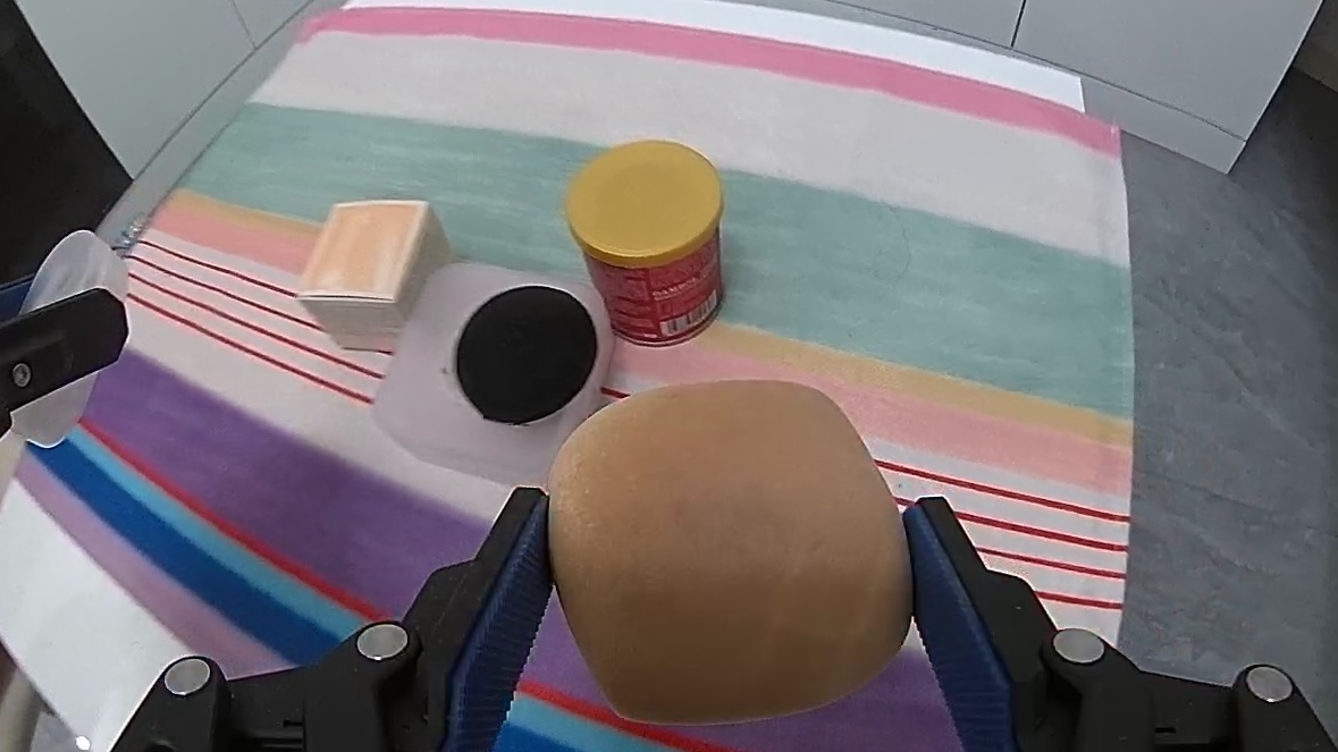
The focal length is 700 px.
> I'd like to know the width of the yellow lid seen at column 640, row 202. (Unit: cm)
My estimate is 5.7 cm.
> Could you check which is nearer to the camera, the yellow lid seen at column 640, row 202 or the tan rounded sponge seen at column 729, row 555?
The tan rounded sponge is closer to the camera.
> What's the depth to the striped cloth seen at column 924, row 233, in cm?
Estimated at 31.1 cm.
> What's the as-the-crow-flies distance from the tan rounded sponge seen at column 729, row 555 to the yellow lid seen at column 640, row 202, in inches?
My estimate is 6.5 in.
